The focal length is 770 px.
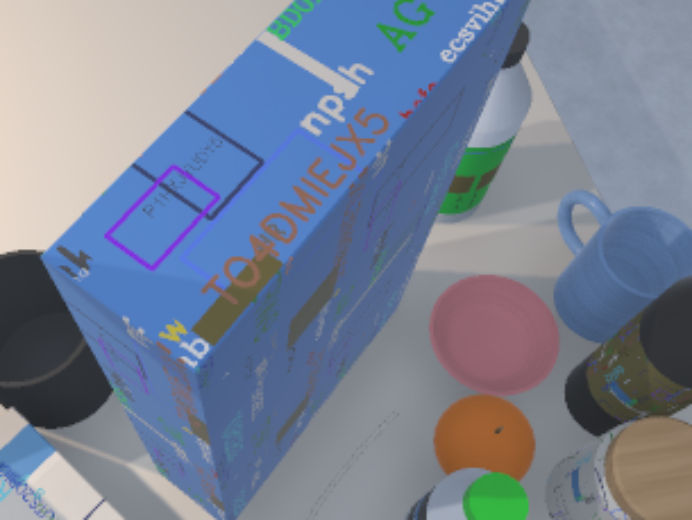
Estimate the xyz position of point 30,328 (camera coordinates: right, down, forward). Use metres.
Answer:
(-0.227, 0.049, 0.534)

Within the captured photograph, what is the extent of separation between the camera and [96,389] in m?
0.491

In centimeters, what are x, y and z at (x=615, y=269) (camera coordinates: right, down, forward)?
(19.9, 0.9, 60.8)

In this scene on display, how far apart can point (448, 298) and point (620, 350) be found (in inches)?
5.05

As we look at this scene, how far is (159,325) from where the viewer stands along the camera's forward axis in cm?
21.2

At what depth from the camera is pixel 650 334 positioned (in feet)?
1.471

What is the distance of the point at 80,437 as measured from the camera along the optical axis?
507 millimetres

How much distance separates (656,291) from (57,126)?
47.5cm

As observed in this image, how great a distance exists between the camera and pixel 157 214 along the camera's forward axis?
228mm

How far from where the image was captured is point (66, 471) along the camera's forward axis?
43.6cm

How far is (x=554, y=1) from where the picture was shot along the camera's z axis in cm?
199.1

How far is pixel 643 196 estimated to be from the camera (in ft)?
5.767

